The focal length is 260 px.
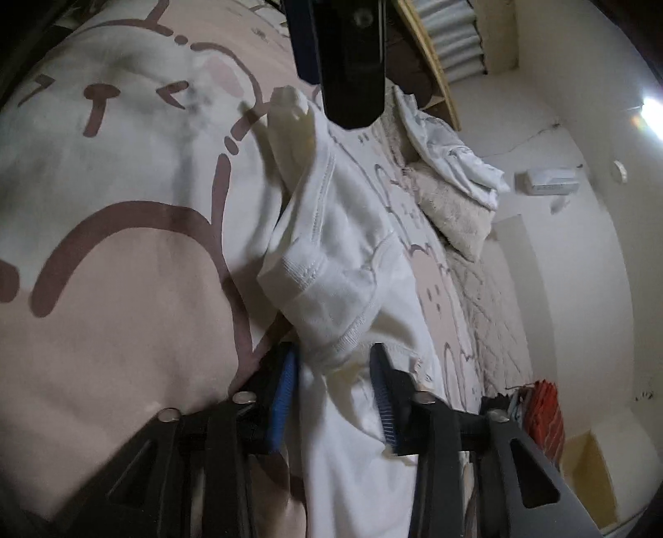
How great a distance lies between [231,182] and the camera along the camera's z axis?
11.7 cm

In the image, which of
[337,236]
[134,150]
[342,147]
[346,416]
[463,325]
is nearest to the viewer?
[134,150]

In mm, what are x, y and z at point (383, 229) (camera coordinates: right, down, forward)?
(31, -35, 158)

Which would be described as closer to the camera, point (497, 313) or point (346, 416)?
point (346, 416)

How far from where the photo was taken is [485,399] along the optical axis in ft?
2.094

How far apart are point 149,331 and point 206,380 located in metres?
0.025

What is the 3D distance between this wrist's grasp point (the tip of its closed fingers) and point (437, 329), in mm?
324

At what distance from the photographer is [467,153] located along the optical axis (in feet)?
2.173

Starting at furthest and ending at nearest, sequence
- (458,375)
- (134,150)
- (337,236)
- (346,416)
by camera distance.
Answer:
(458,375), (337,236), (346,416), (134,150)

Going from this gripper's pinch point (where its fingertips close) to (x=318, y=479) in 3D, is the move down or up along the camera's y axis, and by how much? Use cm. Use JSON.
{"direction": "down", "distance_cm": 4.8}

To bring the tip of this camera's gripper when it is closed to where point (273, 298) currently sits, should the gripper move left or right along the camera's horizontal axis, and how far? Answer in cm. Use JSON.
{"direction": "left", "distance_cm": 2.6}

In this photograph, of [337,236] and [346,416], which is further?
[337,236]

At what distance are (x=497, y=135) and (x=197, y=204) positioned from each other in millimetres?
1512

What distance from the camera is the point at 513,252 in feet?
3.395

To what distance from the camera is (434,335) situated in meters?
0.375

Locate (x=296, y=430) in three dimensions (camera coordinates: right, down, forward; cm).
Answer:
(-1.7, 6.4, 10.0)

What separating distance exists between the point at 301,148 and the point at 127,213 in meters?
0.116

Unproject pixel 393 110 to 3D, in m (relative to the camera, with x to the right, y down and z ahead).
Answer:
(0.185, -0.540, 0.645)

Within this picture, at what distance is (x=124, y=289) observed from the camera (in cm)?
6.0

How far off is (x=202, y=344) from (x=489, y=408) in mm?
762

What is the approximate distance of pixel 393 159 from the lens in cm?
62.8

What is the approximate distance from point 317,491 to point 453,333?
500mm

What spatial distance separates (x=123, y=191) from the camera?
0.065 m

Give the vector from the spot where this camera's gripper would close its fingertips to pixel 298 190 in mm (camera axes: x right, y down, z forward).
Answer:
(-21, -91, 10)

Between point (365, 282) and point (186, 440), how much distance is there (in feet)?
0.322

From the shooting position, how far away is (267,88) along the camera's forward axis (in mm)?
182
